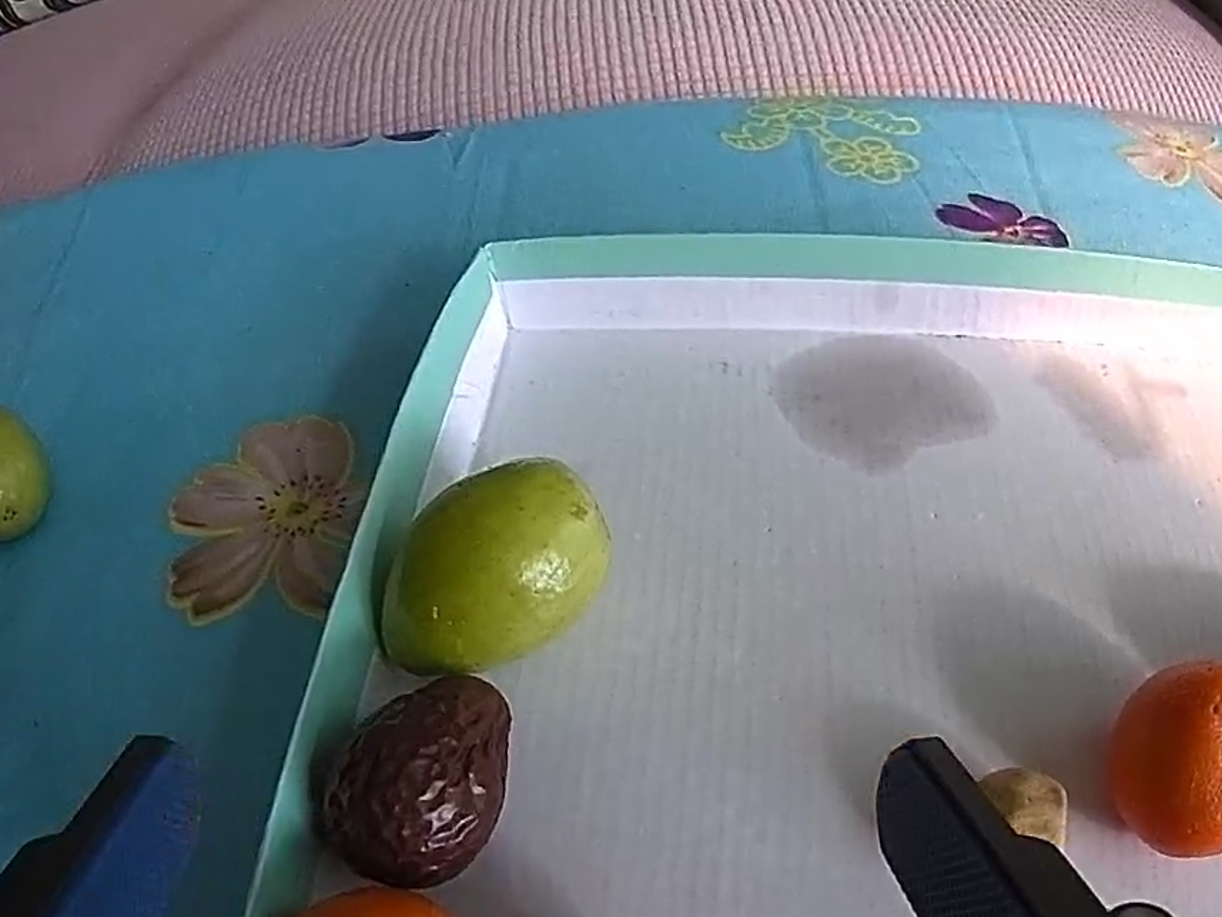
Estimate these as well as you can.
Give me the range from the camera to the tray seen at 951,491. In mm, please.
Its depth is about 199 mm.
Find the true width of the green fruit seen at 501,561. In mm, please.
Approximately 50 mm.
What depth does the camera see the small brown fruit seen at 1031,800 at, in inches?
Roughly 5.1 in.
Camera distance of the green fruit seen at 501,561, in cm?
The camera is 17.1 cm from the green fruit seen at 501,561.
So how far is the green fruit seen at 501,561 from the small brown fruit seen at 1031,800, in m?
Just about 0.110 m.
